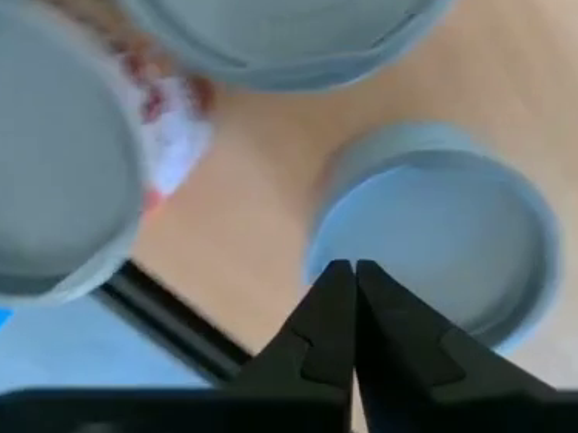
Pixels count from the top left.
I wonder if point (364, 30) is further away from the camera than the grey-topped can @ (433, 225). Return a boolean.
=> false
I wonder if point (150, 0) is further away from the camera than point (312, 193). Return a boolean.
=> false
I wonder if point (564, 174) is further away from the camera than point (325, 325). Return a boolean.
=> true
